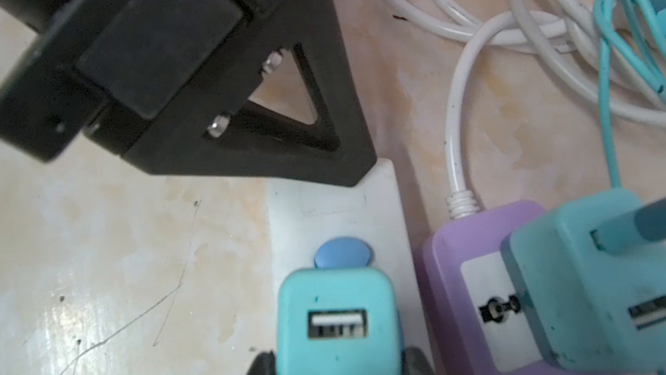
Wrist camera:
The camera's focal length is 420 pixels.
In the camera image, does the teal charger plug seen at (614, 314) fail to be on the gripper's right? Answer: no
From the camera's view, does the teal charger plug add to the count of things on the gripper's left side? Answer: no
